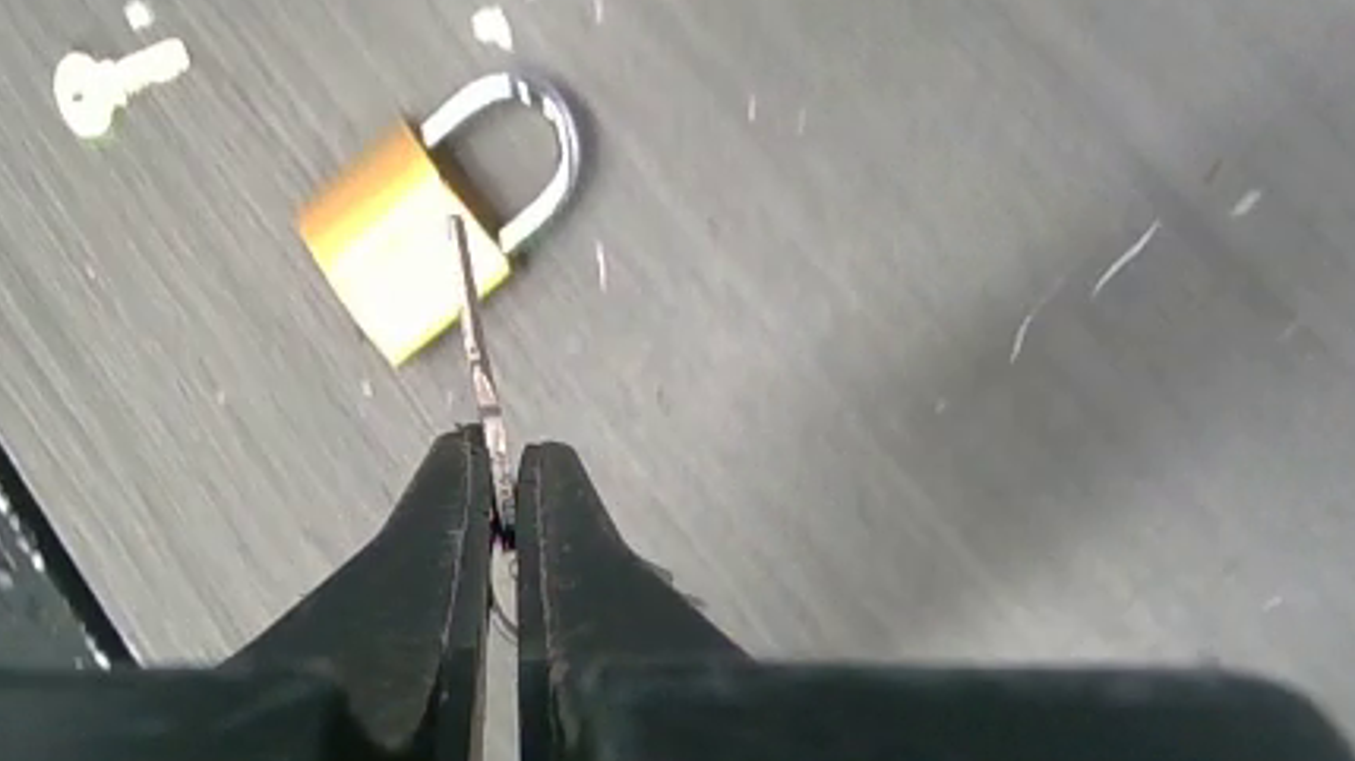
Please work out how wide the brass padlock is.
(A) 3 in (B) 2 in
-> B
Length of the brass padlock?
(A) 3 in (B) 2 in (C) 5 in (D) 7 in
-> A
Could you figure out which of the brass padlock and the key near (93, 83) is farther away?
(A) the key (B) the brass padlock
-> A
